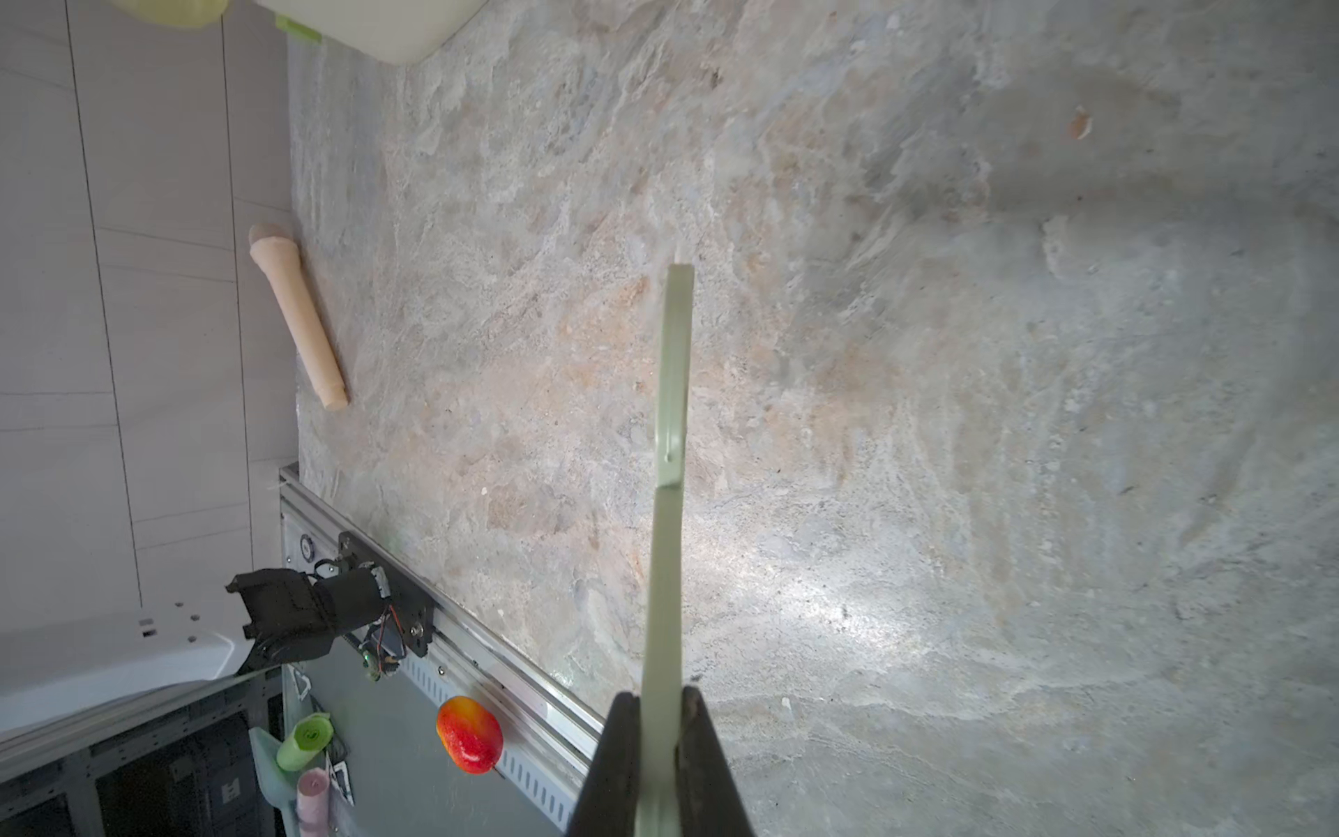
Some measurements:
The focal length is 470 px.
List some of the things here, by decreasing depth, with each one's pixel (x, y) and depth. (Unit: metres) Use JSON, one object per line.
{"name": "green cup", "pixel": [313, 733], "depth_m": 0.710}
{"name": "wooden pestle", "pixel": [275, 253], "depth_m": 0.574}

